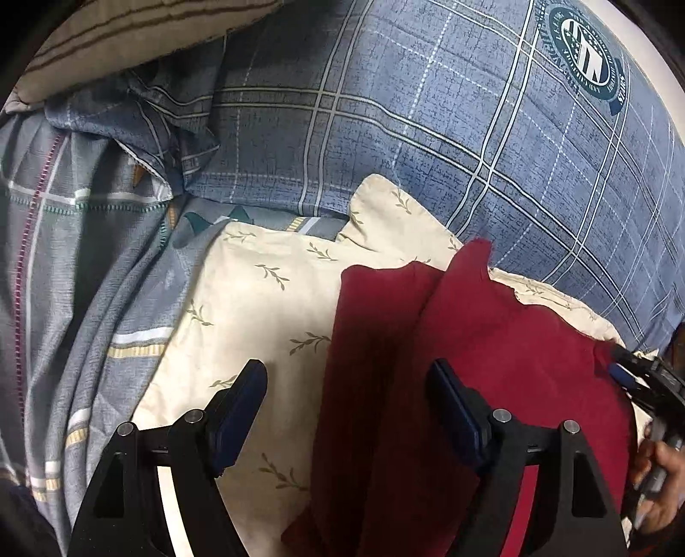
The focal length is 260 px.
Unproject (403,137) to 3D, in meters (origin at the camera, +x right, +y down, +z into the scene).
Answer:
(0.046, -0.122, 0.180)

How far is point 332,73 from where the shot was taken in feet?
0.515

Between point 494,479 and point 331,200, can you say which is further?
point 331,200

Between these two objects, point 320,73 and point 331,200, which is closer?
point 320,73

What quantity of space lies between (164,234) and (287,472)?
7.74 inches

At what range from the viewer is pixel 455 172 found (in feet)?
0.627

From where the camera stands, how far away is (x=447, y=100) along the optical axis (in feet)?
0.529

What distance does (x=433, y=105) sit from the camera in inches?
6.50

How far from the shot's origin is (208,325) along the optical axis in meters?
0.136

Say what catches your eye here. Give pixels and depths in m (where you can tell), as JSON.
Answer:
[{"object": "striped beige pillow", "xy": [128, 38]}, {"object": "cream leaf-print cloth", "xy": [266, 300], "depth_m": 0.153}, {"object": "round emblem", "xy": [587, 56]}, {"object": "dark red garment", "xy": [492, 342]}, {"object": "blue plaid duvet", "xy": [428, 128], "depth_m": 0.175}]

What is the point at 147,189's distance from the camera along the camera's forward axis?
168 mm

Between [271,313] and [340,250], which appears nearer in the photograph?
[271,313]

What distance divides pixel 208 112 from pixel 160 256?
5.08 inches

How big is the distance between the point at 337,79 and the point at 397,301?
0.582 ft

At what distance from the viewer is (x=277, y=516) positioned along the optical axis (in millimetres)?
82

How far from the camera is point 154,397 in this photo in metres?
0.105

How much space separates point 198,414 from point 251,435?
0.042 metres

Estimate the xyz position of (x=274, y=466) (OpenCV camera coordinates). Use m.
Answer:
(-0.031, 0.077, 0.096)
